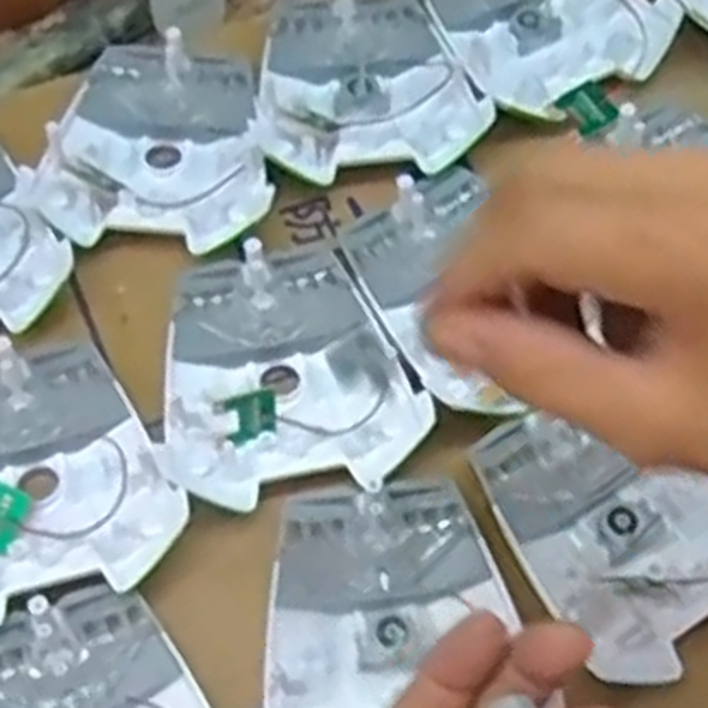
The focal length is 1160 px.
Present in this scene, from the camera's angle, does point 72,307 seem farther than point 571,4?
No

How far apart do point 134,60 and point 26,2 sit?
0.211 ft

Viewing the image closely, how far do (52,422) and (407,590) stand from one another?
0.15 meters

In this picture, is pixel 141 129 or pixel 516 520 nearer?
pixel 516 520

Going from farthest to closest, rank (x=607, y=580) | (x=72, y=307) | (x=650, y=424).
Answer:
(x=72, y=307), (x=607, y=580), (x=650, y=424)

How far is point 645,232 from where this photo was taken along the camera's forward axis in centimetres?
27.8

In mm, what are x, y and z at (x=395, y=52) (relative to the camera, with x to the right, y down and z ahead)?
(19, -137, 544)

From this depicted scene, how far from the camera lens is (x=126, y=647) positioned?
402mm

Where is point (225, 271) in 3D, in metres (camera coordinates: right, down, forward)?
(-0.053, -0.033, 0.481)

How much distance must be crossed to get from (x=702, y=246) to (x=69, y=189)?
0.30 metres

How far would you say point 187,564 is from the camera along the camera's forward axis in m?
0.42

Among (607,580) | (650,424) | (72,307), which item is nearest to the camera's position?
(650,424)

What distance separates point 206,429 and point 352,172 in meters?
0.14

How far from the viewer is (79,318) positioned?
479 millimetres

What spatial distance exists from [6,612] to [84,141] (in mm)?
214

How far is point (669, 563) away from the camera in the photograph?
16.84 inches

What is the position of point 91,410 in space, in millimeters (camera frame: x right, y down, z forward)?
(-102, 22, 448)

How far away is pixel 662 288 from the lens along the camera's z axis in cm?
27.8

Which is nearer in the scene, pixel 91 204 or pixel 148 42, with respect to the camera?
pixel 91 204

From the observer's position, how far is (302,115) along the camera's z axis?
0.52 meters

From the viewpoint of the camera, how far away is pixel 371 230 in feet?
1.63

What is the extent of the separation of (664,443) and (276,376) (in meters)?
0.21

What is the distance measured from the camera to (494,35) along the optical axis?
1.818 ft
